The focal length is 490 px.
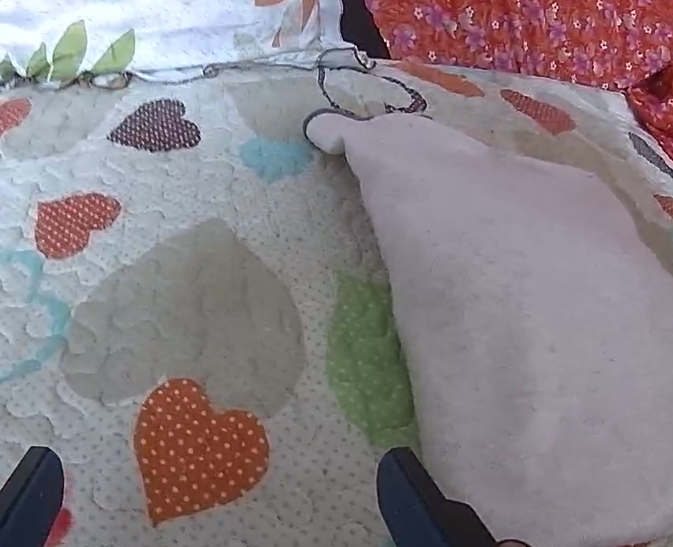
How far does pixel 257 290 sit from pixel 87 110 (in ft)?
0.804

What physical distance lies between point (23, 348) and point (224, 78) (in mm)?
309

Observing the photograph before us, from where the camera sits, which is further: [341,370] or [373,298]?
[373,298]

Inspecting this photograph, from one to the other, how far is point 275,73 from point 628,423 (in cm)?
39.8

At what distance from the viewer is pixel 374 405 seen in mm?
200

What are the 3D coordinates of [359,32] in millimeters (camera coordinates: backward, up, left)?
(-536, 285, -40)

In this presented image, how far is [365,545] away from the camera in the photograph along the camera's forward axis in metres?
0.156

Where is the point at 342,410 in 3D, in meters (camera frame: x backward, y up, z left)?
(-0.197, -0.056, -0.003)

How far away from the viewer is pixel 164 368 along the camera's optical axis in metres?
0.198

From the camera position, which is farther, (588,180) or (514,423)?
(588,180)

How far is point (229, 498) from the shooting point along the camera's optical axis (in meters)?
0.160

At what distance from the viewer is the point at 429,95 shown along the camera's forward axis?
1.477 ft

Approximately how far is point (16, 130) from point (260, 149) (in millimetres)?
201

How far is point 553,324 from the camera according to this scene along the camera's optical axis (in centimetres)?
18.8

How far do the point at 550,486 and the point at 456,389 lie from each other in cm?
5.0

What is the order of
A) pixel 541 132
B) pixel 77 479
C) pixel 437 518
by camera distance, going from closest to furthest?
pixel 437 518, pixel 77 479, pixel 541 132

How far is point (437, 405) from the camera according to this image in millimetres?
170

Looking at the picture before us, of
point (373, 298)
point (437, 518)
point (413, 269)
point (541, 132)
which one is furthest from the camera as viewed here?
point (541, 132)

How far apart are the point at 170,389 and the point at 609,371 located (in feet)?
0.610

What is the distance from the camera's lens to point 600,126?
0.507 meters

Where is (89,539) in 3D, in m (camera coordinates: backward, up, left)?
(-0.135, -0.092, 0.082)

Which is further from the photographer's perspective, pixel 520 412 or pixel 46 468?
pixel 520 412

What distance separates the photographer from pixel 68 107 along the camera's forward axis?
35.2 cm
